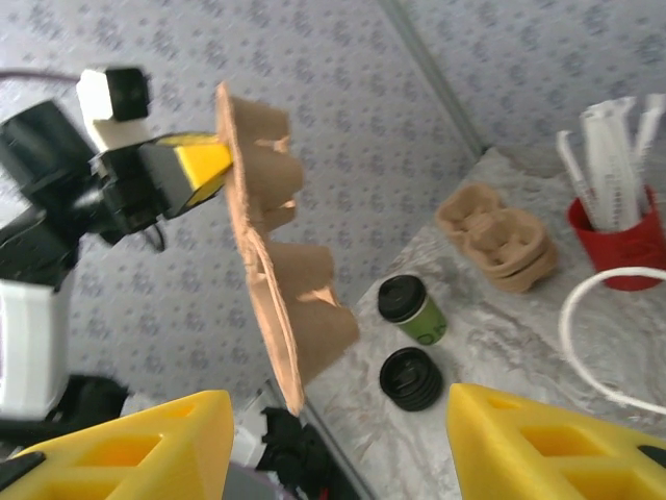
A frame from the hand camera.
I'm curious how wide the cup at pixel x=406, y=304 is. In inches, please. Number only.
3

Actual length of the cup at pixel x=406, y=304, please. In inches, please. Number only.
5

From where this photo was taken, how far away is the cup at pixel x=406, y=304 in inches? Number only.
25

